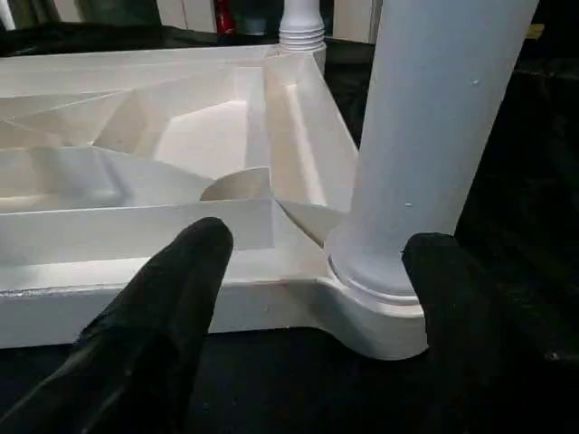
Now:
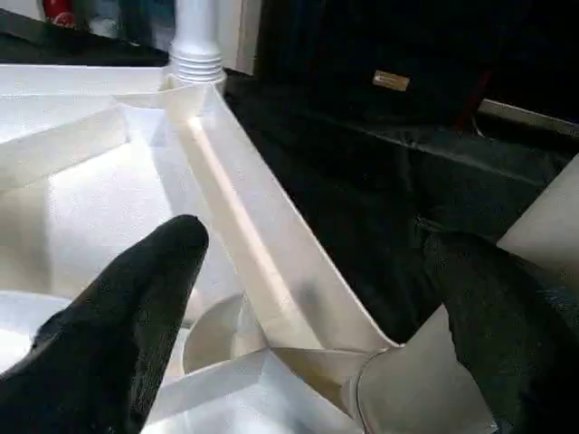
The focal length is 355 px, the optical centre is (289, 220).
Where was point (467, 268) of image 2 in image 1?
on the gripper
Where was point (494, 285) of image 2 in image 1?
on the gripper
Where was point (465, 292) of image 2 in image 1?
on the gripper
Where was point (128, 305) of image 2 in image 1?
on the gripper
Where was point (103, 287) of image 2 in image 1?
on the gripper
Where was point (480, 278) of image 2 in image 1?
on the gripper
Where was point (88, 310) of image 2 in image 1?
on the gripper
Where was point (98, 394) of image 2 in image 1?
on the gripper
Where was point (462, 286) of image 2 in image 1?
on the gripper
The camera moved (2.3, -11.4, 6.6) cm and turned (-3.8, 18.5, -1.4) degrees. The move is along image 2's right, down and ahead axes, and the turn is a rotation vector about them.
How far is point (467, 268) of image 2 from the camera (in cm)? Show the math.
In image 1: it moves with the camera, so can't triangulate
Depth by eye: about 8.1 cm
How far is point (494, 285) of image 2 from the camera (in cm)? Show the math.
In image 1: it moves with the camera, so can't triangulate
Depth by eye: about 7.3 cm
